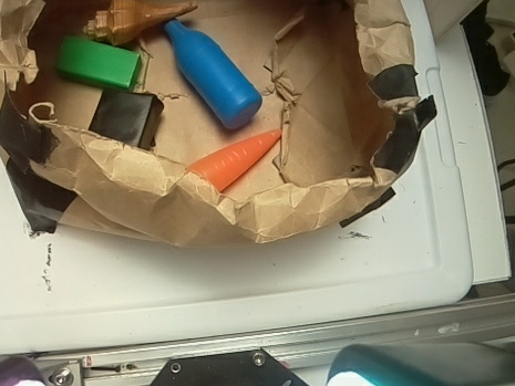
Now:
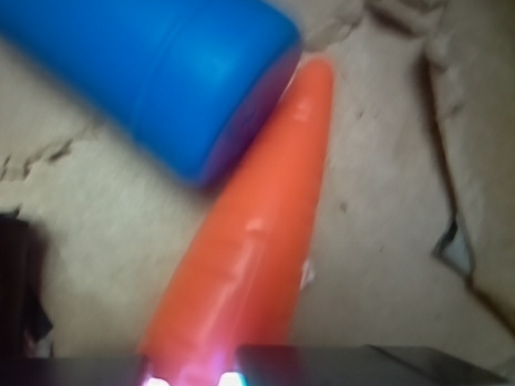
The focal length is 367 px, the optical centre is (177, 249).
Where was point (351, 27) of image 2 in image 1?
[270, 93]
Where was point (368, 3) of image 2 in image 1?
[276, 88]
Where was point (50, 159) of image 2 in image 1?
[172, 98]
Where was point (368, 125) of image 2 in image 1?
[265, 122]
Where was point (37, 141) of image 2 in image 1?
[168, 92]
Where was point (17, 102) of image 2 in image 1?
[166, 78]
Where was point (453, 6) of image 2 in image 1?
[302, 95]
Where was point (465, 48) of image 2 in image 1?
[300, 108]
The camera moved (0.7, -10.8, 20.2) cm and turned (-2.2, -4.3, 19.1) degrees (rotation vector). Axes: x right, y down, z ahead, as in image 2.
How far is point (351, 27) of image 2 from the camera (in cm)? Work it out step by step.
Match in image 1: (270, 93)
Lens distortion: too large to triangulate
Estimated depth ≈ 8.5 cm
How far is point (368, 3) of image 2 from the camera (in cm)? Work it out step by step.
Match in image 1: (276, 88)
Lens distortion: too large to triangulate
Estimated depth ≈ 8.4 cm
